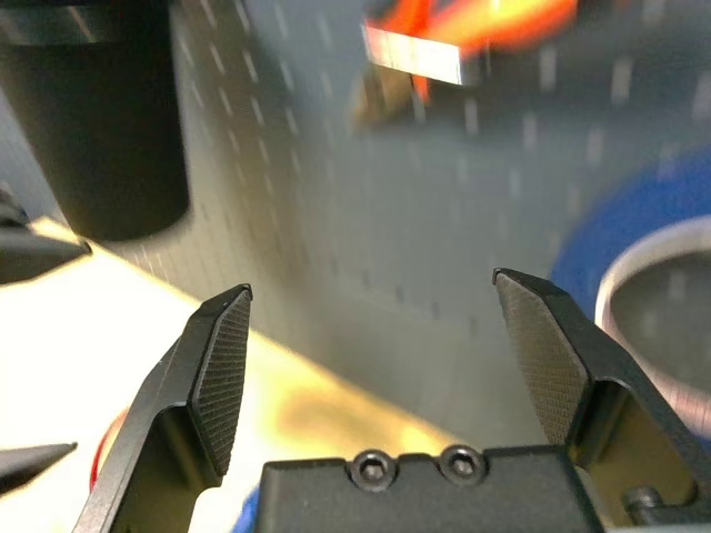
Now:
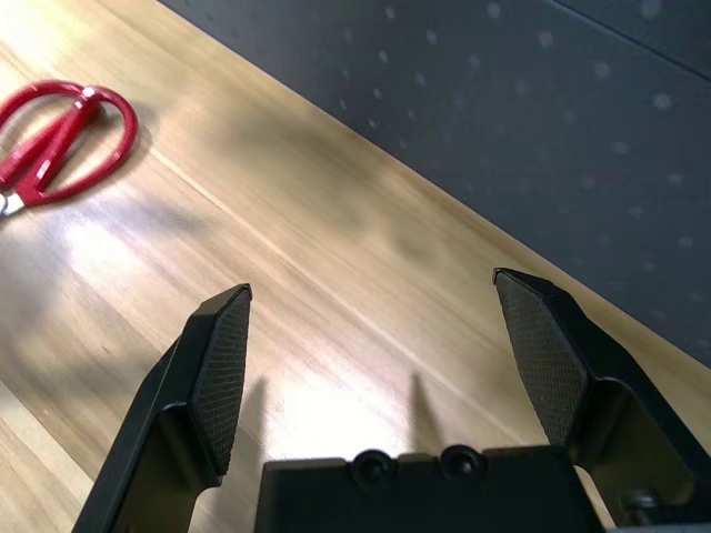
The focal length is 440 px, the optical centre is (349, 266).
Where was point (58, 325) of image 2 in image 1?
out of view
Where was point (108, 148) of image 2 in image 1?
hidden
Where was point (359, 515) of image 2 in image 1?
on the gripper
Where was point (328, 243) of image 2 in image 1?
hidden
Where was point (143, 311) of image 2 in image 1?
out of view
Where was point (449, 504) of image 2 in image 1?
on the gripper
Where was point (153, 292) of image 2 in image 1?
out of view
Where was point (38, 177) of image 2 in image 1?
hidden
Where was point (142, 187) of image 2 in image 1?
hidden
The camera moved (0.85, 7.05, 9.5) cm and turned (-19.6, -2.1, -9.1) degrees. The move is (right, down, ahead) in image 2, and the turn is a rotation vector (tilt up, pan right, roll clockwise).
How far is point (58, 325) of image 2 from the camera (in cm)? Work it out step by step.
In image 1: out of view, so can't triangulate
Depth by eye ≈ 22.4 cm
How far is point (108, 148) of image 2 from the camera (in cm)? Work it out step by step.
In image 1: hidden, so can't triangulate
Depth by eye ≈ 26.5 cm
